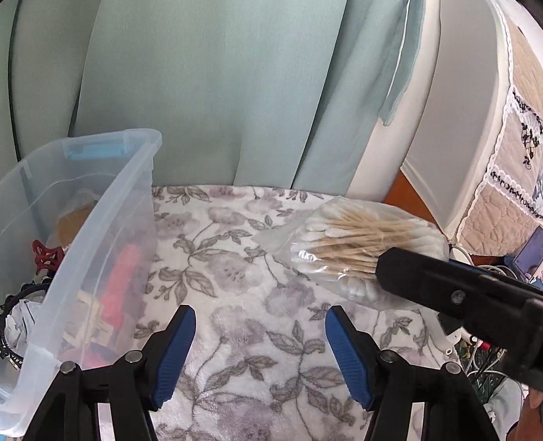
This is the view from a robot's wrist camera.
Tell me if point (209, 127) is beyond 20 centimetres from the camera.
Yep
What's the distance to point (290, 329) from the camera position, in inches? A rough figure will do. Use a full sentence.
The distance from the camera to point (290, 329) is 10 inches.
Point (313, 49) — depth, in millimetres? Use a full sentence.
Point (313, 49) has a depth from the camera of 263 millimetres.
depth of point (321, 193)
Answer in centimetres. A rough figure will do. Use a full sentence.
From the lens, point (321, 193) is about 49 centimetres away.
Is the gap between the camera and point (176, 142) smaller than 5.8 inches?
Nope
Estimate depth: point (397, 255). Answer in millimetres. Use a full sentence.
In this image, the depth of point (397, 255) is roughly 86 millimetres.
